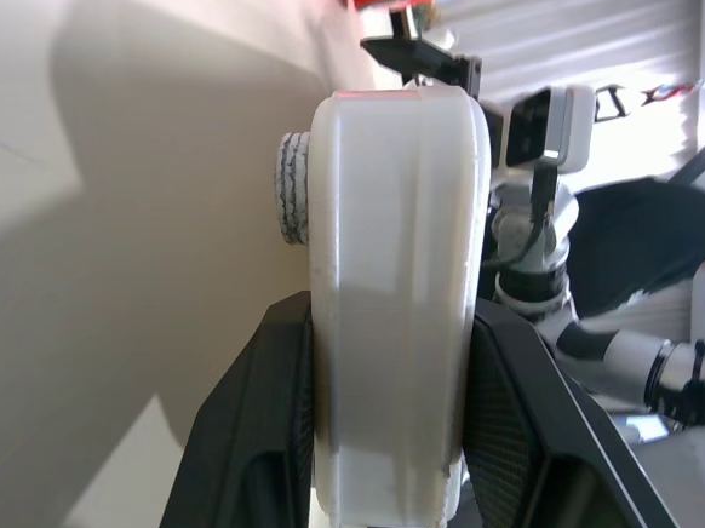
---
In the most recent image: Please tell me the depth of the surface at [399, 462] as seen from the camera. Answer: Roughly 82 millimetres.
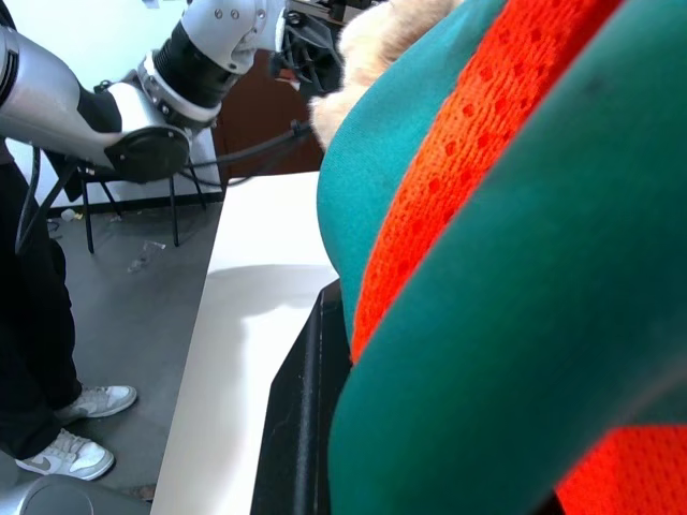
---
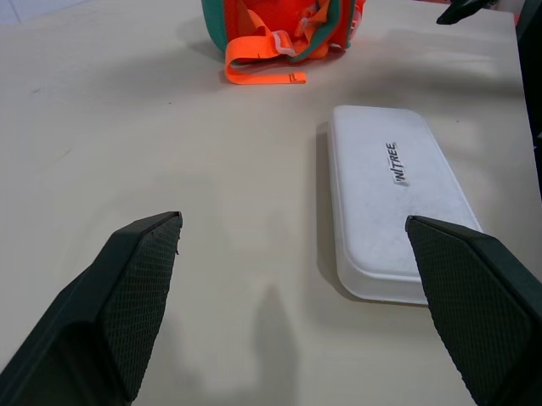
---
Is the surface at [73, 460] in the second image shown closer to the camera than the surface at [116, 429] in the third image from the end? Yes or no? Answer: No.
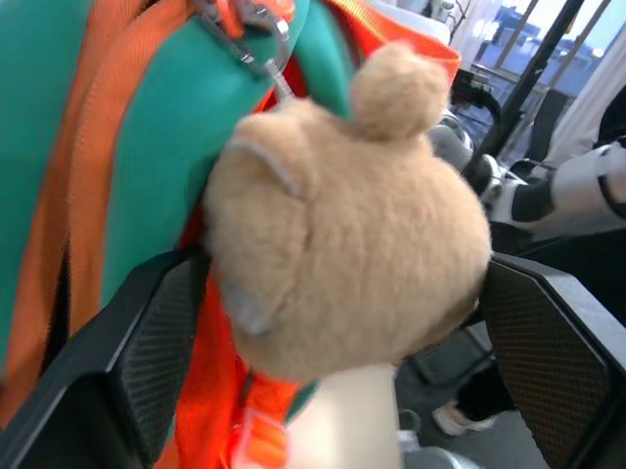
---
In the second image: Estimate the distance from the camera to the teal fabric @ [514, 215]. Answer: Roughly 49 millimetres.
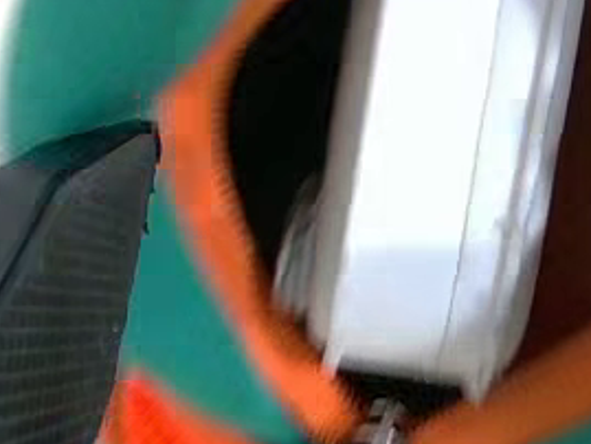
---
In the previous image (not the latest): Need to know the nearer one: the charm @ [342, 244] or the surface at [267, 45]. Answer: The charm @ [342, 244].
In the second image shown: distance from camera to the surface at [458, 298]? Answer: Roughly 51 millimetres.
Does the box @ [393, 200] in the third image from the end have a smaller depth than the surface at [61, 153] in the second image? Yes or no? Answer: Yes.
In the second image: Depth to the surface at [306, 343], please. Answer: Roughly 71 millimetres.
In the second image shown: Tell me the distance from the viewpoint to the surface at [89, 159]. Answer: Roughly 316 millimetres.
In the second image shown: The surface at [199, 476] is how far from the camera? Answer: Roughly 259 millimetres.
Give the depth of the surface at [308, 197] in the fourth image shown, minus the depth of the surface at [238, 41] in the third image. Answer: -284 millimetres.
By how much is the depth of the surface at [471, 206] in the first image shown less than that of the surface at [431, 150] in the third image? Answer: 173 millimetres.
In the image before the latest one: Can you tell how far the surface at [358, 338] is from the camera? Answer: Roughly 85 millimetres.
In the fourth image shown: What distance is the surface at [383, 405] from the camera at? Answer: Roughly 304 millimetres.
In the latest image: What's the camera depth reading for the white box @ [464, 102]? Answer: Roughly 108 millimetres.
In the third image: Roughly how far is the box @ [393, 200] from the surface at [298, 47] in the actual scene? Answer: Roughly 259 millimetres.
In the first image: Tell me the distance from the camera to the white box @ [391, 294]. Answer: Roughly 74 millimetres.
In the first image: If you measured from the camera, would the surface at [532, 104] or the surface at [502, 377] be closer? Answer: The surface at [502, 377].
